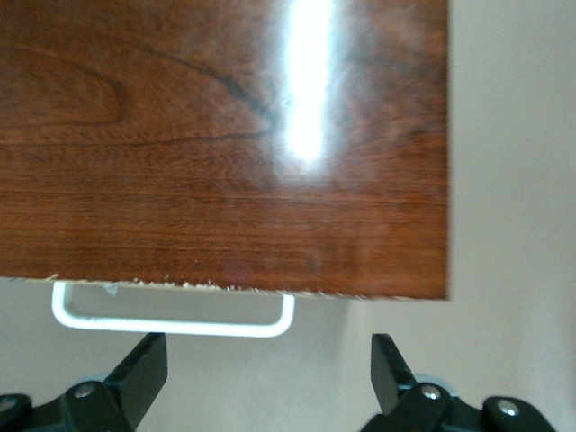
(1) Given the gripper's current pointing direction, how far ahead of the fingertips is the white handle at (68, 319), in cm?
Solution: About 6.6 cm, forward only.
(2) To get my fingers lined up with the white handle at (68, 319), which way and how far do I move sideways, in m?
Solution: Just about 0.138 m to the left.
